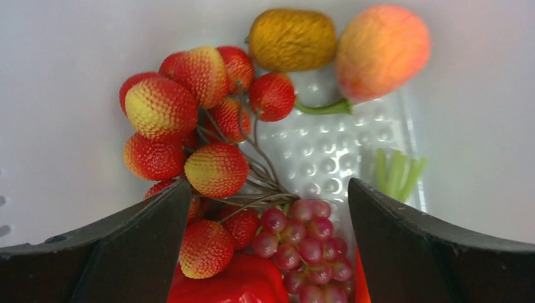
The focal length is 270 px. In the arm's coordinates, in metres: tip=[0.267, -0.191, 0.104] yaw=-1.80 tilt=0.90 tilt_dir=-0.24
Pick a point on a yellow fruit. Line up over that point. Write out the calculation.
Yellow fruit: pixel (292, 34)
Going straight down, the gripper lands at: (267, 177)
Gap right in the picture ≈ 0.017 m
Gap up in the picture ≈ 0.097 m
Picture right, in the arm's axes = (cos(yaw), sin(yaw)) = (cos(-1.80), sin(-1.80)) = (-0.227, -0.974)
Picture up, in the arm's axes = (-sin(yaw), cos(yaw)) = (0.974, -0.227)
Move = gap right × picture right + gap up × picture up = 0.017 × (-0.227, -0.974) + 0.097 × (0.974, -0.227) = (0.091, -0.039) m
Goal = tip + move = (0.267, -0.191) + (0.091, -0.039) = (0.358, -0.230) m
Distance to move = √(0.091² + (-0.039)²) = 0.099 m
Lined up already (within 0.02 m)? 0.099 ≥ 0.02, so no
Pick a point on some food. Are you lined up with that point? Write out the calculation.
Food: pixel (272, 94)
Going straight down, the gripper lands at: (267, 177)
Gap right in the picture ≈ 0.003 m
Gap up in the picture ≈ 0.061 m
Picture right, in the arm's axes = (cos(yaw), sin(yaw)) = (cos(-1.80), sin(-1.80)) = (-0.227, -0.974)
Picture up, in the arm's axes = (-sin(yaw), cos(yaw)) = (0.974, -0.227)
Move = gap right × picture right + gap up × picture up = 0.003 × (-0.227, -0.974) + 0.061 × (0.974, -0.227) = (0.059, -0.017) m
Goal = tip + move = (0.267, -0.191) + (0.059, -0.017) = (0.326, -0.208) m
Distance to move = √(0.059² + (-0.017)²) = 0.061 m
Lined up (within 0.02 m)? 0.061 ≥ 0.02, so no
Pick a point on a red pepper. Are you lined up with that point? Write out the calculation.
Red pepper: pixel (248, 283)
Going straight down, the gripper lands at: (267, 177)
Gap right in the picture ≈ -0.012 m
Gap up in the picture ≈ -0.066 m
Picture right, in the arm's axes = (cos(yaw), sin(yaw)) = (cos(-1.80), sin(-1.80)) = (-0.227, -0.974)
Picture up, in the arm's axes = (-sin(yaw), cos(yaw)) = (0.974, -0.227)
Move = gap right × picture right + gap up × picture up = -0.012 × (-0.227, -0.974) + (-0.066) × (0.974, -0.227) = (-0.062, 0.027) m
Goal = tip + move = (0.267, -0.191) + (-0.062, 0.027) = (0.205, -0.164) m
Distance to move = √((-0.062)² + 0.027²) = 0.068 m
Lined up (within 0.02 m)? 0.068 ≥ 0.02, so no
